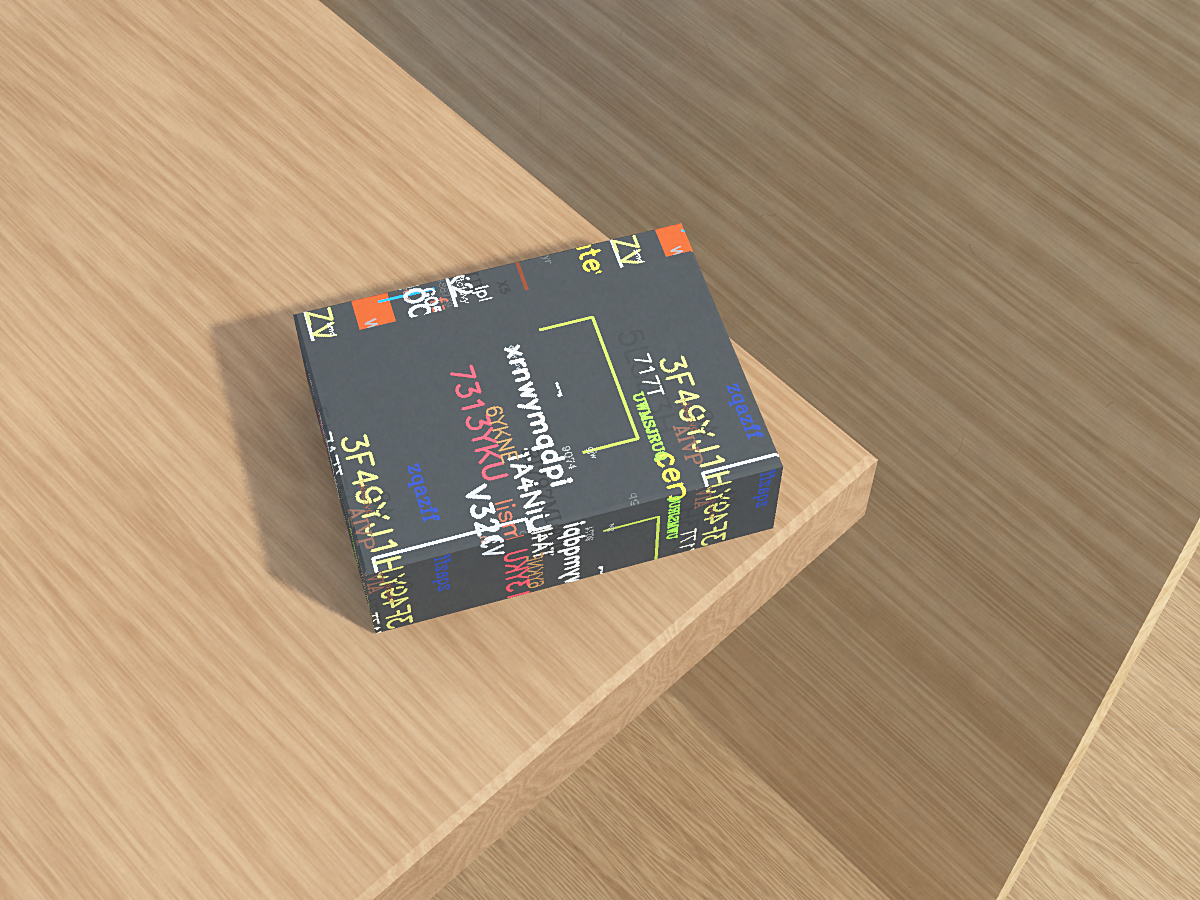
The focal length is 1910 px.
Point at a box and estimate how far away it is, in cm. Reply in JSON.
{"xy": [536, 425], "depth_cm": 42.6}
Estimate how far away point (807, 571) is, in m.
1.13
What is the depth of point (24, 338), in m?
0.47
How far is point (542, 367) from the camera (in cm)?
43.5
